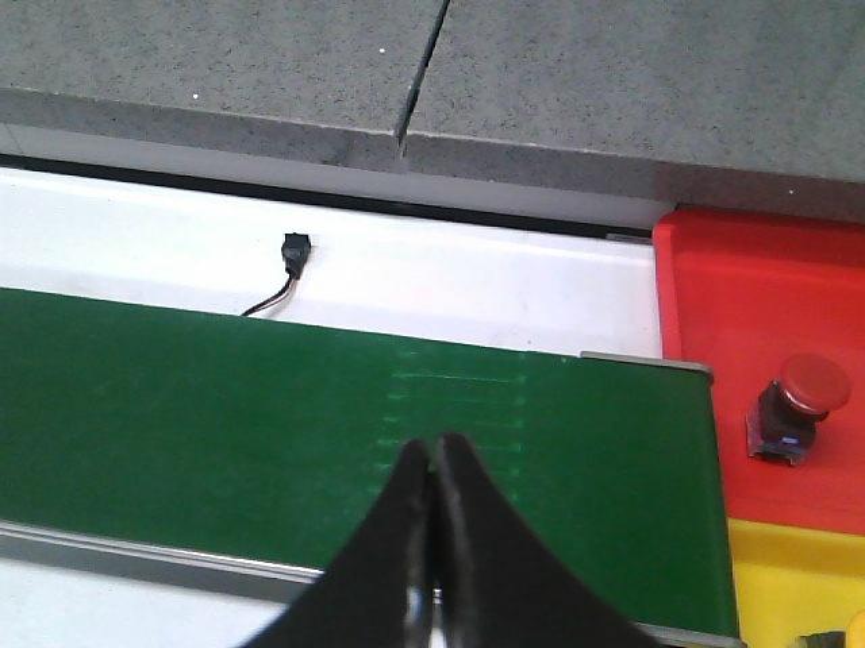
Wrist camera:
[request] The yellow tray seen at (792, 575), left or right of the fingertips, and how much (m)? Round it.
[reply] 0.20 m to the right
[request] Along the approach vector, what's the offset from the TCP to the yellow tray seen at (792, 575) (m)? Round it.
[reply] approx. 0.20 m
